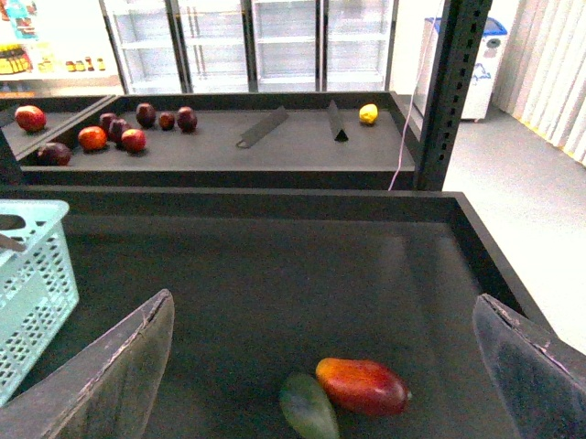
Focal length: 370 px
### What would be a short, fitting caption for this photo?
Gripper over a dark work surface

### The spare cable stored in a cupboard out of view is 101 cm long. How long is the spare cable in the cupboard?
The spare cable is 101 cm long.

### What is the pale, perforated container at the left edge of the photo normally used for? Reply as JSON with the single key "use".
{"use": "holding or carrying items"}

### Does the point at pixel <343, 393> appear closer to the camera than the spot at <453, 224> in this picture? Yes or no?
Yes.

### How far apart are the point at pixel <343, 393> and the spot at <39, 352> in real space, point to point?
Straight line: 17.9 inches.

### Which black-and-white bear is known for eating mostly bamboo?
The giant panda is known for eating mostly bamboo.

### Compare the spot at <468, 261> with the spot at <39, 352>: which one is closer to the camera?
the spot at <39, 352>

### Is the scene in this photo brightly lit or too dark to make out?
The scene is brightly lit and easy to make out.

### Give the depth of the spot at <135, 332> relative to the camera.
3.1 inches or so.

